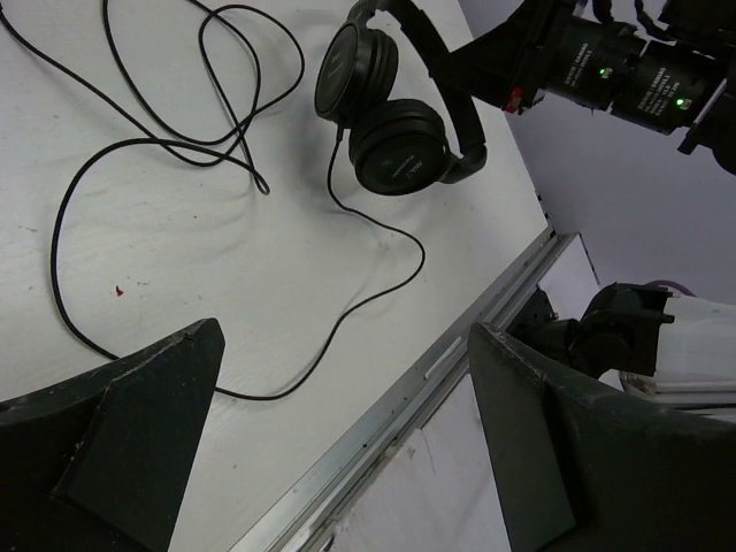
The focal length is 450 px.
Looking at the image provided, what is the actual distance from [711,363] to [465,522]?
0.253 metres

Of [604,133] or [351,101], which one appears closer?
[351,101]

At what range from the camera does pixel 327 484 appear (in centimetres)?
30.9

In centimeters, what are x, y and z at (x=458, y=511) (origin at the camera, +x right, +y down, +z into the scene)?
(8.7, 20.2, 39.2)

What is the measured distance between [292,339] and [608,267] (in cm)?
59.3

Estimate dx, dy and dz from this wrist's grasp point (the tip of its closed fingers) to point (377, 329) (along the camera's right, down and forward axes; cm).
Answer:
(2.0, 2.3, 22.1)

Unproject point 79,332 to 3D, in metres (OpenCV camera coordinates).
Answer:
(-0.139, 0.026, 0.223)

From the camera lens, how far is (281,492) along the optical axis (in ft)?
0.927

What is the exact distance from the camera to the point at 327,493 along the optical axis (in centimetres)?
30.8

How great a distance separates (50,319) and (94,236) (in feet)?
0.158

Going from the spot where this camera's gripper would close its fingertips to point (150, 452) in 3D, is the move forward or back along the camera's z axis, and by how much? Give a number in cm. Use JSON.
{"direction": "back", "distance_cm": 4.8}

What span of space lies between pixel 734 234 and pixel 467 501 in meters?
0.514

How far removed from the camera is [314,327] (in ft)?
1.072

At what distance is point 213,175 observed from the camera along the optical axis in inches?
11.61

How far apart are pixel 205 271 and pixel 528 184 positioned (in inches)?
19.75

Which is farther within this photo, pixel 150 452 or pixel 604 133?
pixel 604 133

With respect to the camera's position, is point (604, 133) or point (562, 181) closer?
point (604, 133)

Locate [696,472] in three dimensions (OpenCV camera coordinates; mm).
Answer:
(38, 22, 51)

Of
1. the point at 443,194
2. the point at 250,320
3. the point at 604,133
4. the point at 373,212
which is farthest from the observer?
the point at 604,133

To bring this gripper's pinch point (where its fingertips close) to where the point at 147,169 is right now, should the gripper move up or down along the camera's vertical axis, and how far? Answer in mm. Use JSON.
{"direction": "up", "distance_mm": 82}

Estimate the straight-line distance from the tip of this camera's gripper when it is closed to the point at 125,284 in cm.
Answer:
15.5

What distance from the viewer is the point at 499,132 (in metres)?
0.601

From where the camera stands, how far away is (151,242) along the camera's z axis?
258 mm

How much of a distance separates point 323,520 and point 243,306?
15.3 cm

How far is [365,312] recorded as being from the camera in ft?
1.196

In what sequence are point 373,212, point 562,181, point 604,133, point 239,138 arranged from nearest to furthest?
point 239,138, point 373,212, point 604,133, point 562,181

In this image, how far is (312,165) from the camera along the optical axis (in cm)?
35.7
